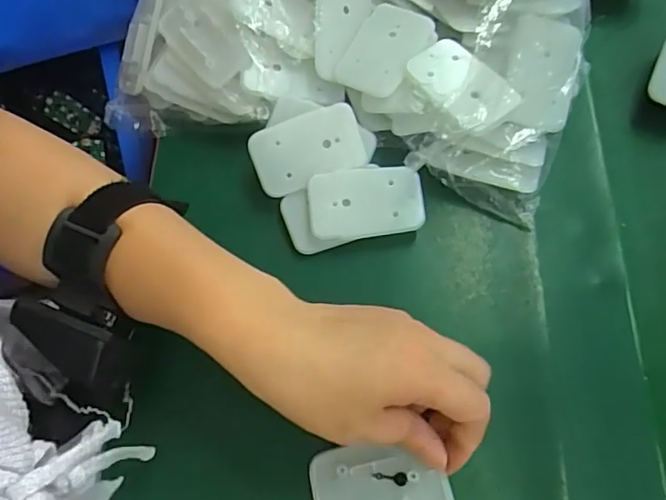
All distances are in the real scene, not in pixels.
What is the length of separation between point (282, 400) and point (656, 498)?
0.671 ft

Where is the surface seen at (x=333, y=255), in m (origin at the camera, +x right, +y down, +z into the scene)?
(0.000, 0.003, 0.329)

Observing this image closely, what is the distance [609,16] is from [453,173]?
18.5cm

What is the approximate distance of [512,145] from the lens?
0.32m

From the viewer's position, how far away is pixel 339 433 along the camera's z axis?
233 mm

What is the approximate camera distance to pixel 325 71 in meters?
0.34

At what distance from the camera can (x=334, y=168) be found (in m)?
0.33

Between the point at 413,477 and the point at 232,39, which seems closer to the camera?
the point at 413,477

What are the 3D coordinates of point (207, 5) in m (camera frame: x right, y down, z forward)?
(-0.078, -0.152, 0.332)

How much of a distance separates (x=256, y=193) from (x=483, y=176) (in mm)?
141

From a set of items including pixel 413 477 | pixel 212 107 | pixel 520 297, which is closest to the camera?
pixel 413 477

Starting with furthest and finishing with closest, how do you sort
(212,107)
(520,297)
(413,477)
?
1. (212,107)
2. (520,297)
3. (413,477)

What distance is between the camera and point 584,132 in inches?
13.16

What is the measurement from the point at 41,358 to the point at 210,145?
167mm

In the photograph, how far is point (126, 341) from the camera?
0.875ft

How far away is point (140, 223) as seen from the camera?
260 mm

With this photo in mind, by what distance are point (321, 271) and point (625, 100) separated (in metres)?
0.25

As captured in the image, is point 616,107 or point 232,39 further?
point 616,107

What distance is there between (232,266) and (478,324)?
0.481 feet

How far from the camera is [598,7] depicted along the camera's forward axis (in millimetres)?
383

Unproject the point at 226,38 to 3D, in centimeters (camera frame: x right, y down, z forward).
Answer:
(-6.6, -13.1, 33.0)

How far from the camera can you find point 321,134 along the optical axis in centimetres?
32.8
